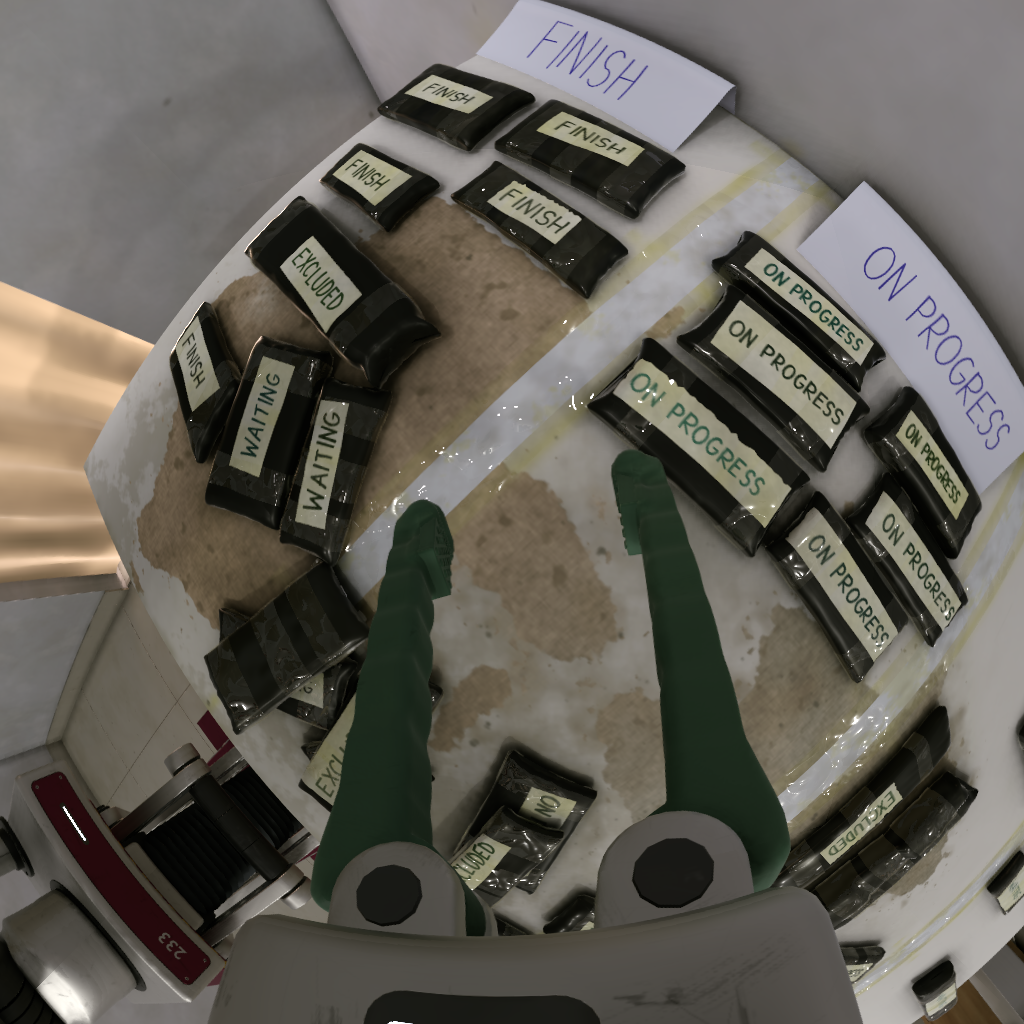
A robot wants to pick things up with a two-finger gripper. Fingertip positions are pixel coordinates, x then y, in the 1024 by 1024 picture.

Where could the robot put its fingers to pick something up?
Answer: [[349, 217], [425, 167]]

